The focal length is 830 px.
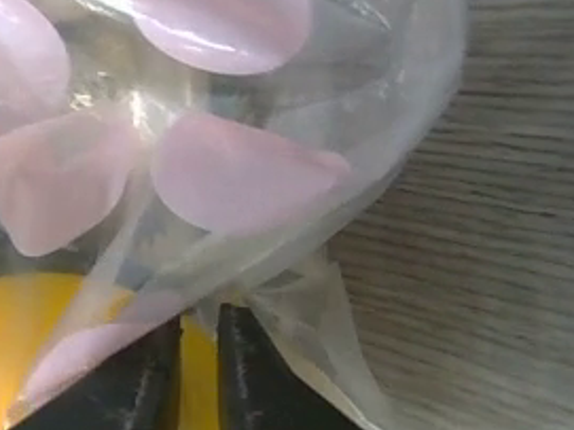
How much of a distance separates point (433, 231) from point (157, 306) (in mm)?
54

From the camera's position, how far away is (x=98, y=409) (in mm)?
91

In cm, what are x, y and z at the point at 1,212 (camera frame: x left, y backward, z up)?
(4.5, -12.7, 0.0)

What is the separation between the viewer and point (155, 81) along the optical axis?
0.409ft

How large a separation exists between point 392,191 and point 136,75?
0.053 metres

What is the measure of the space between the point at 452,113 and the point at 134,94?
2.01 inches

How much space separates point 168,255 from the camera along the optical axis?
12.2 centimetres

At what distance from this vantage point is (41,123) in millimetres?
126

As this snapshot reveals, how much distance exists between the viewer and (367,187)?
150 mm

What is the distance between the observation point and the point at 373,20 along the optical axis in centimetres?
13.9

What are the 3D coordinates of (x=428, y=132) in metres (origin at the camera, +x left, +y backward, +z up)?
(-0.023, -0.142, 0.014)

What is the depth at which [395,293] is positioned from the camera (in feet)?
0.534

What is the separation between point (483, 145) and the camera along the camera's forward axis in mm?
135

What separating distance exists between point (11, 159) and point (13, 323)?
25 millimetres

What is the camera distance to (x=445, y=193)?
0.144 m

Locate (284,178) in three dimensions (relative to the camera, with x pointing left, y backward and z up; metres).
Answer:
(0.001, -0.123, 0.005)
